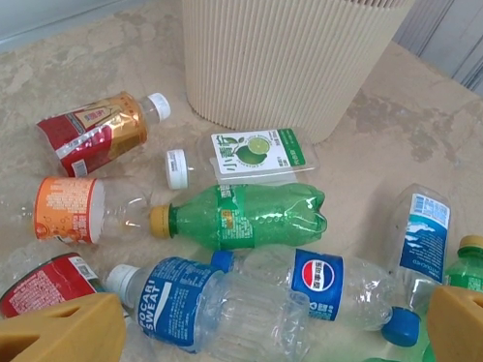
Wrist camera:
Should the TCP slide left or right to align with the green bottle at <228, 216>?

left

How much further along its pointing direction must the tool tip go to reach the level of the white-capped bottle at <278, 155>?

11.7 in

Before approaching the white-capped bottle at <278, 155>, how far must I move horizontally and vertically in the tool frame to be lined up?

right by 0.3 in, then down by 3.6 in

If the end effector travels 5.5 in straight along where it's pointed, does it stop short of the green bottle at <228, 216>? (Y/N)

Y

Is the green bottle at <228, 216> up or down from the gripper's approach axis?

down

